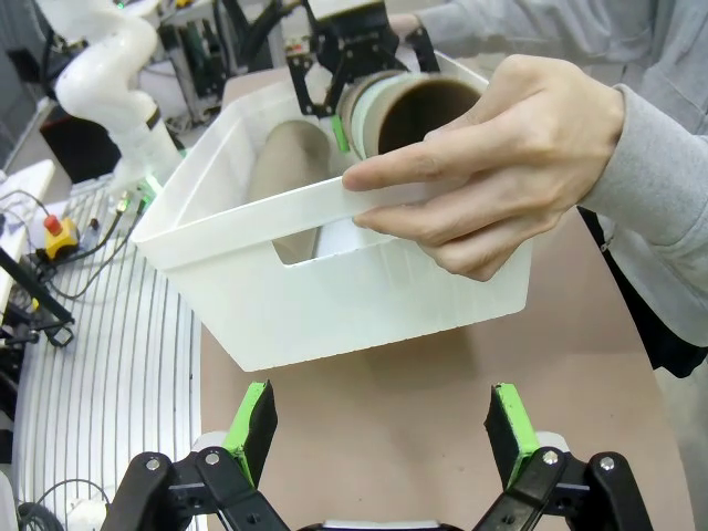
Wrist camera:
**For my depth test, please say which of the surface at <24, 141> and the surface at <599, 435> is the farther object.
Options: the surface at <24, 141> | the surface at <599, 435>**
the surface at <24, 141>

**Give me the range from the camera to the surface at <654, 281>.
Options: 1215 millimeters | 2022 millimeters | 439 millimeters | 730 millimeters**
439 millimeters

**How far is the surface at <416, 418> from where the picture was taken?
Options: 140 millimeters | 430 millimeters | 752 millimeters | 245 millimeters**
430 millimeters

